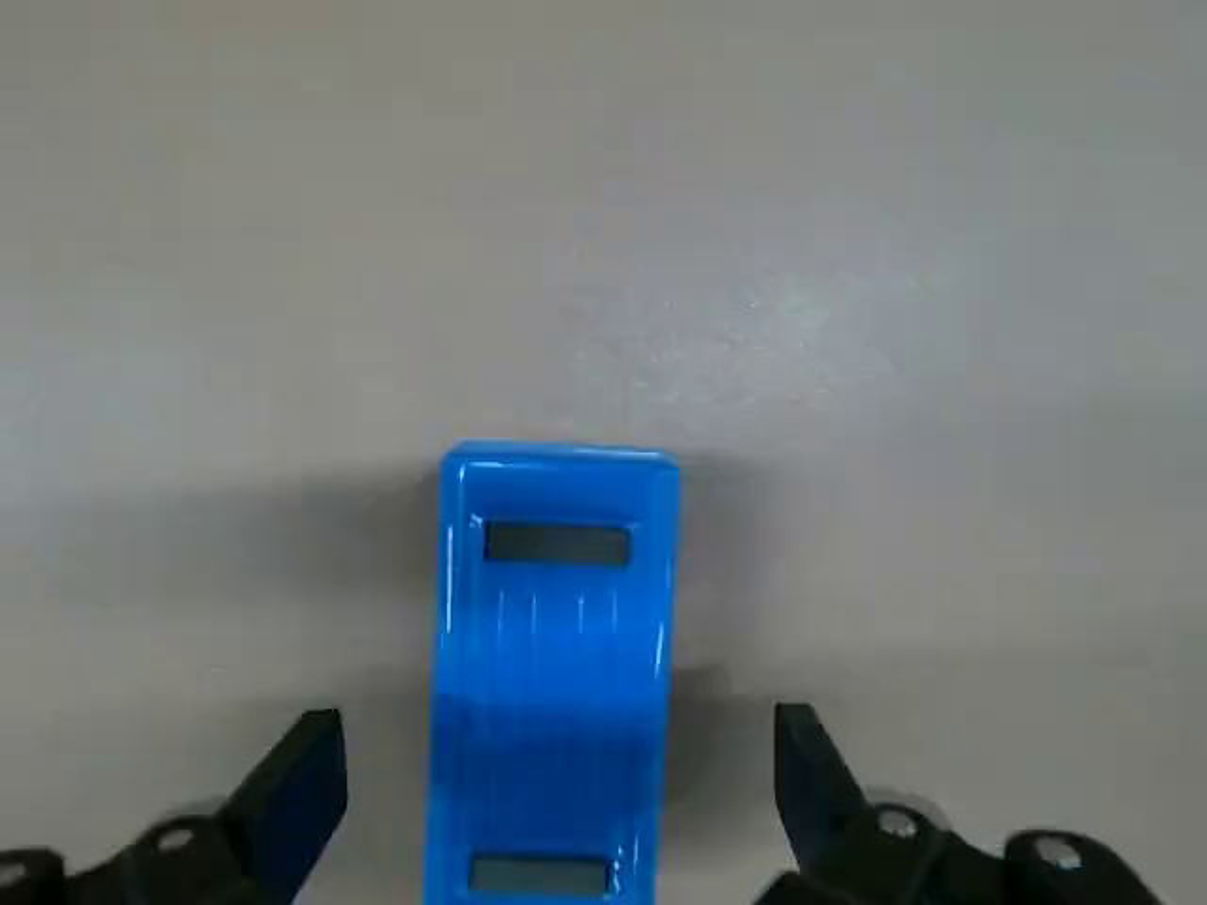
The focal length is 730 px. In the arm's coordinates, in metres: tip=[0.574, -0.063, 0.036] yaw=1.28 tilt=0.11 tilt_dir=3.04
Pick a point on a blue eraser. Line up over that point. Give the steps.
Blue eraser: at (559, 536)
Where the gripper would land: (566, 711)
Gap right in the image ~ 0.000 m
Gap up in the image ~ 0.039 m
Image right, in the arm's axes = (cos(yaw), sin(yaw)) = (cos(1.28), sin(1.28)) = (0.287, 0.958)
Image up, in the arm's axes = (-sin(yaw), cos(yaw)) = (-0.958, 0.287)
Move = gap right * image right + gap up * image up = 0.000 * (0.287, 0.958) + 0.039 * (-0.958, 0.287) = (-0.037, 0.011) m
New position = tip + move = (0.574, -0.063) + (-0.037, 0.011) = (0.537, -0.052) m
Length of the move = sqrt((-0.037)**2 + 0.011**2) = 0.039 m
Lined up to begin with (within 0.02 m)? 0.039 >= 0.02, so no
